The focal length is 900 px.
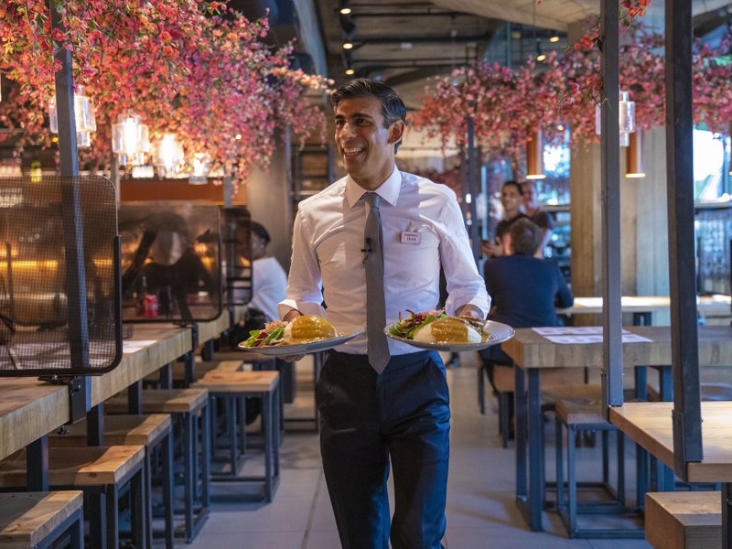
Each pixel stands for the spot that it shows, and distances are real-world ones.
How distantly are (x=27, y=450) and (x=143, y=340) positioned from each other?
1346 millimetres

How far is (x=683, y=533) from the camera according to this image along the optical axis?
233 cm

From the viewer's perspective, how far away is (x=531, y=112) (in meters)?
7.70

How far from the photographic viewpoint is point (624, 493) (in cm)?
457

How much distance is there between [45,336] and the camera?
2.95 metres

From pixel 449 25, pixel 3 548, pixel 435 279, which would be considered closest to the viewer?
pixel 3 548

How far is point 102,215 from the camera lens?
10.00ft

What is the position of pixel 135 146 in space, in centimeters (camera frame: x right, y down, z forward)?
(-143, -80, 566)

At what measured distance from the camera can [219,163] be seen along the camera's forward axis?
7204 mm

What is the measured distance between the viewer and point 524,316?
5.71m

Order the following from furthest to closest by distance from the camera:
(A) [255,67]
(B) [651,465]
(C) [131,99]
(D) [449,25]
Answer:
(D) [449,25] → (A) [255,67] → (C) [131,99] → (B) [651,465]

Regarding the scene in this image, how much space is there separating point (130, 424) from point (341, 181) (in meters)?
1.61

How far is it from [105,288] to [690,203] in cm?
189

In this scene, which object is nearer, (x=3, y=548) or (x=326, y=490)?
(x=3, y=548)

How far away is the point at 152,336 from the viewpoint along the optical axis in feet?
14.3

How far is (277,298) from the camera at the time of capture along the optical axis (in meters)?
7.04

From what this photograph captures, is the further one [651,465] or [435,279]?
[651,465]

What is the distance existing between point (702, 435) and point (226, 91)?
4.06m

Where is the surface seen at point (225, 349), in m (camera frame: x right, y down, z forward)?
(-1.01, 0.54, 6.53)

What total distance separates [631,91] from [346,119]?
17.3 feet

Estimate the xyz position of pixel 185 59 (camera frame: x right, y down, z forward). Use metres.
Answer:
(-0.99, -1.19, 4.99)

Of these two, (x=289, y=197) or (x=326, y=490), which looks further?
(x=289, y=197)

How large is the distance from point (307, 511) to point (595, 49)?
4.70 m
